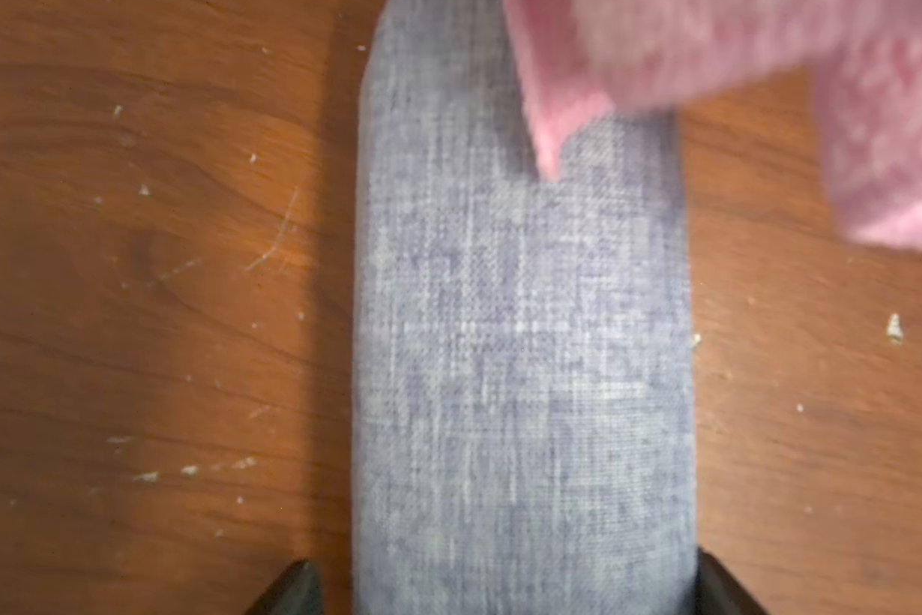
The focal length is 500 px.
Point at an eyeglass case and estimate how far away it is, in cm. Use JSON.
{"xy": [521, 368], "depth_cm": 7.9}
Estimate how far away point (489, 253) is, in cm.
8.1
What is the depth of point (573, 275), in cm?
8.0
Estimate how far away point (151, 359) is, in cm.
10.6
